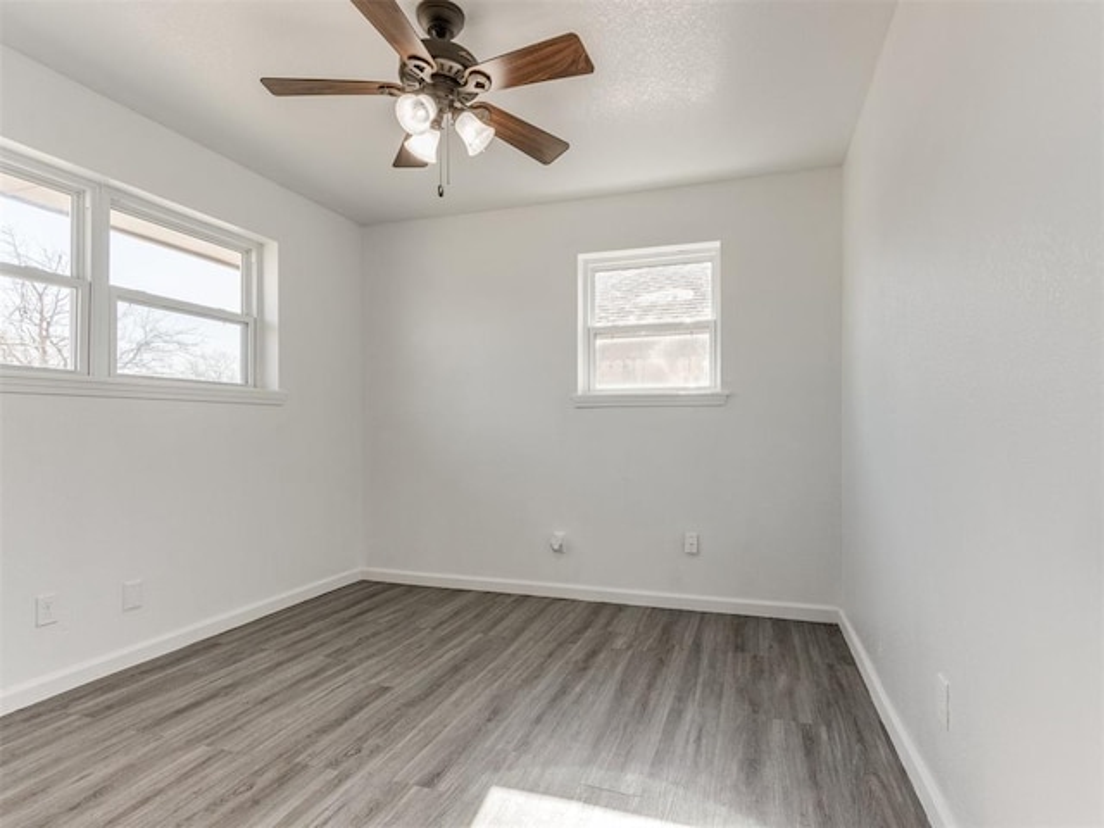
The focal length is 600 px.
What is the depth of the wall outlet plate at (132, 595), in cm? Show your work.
Edges: (132, 580), (132, 610)
Physical size: about 14.2 cm
Size in the image = 610 - 580 = 30 px
Distance = focal length * physical size / size in the image = 600 * 14.2 / 30 = 284.0 cm
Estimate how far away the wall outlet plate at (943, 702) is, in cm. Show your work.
Edges: (943, 674), (944, 730)
Physical size: about 14.8 cm
Size in the image = sqrt((944 - 943)^2 + (730 - 674)^2) = 56 px
Distance = focal length * physical size / size in the image = 600 * 14.8 / 56 = 158.6 cm
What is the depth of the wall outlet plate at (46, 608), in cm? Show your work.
Edges: (46, 594), (46, 626)
Physical size: about 13.1 cm
Size in the image = 626 - 594 = 32 px
Distance = focal length * physical size / size in the image = 600 * 13.1 / 32 = 245.6 cm
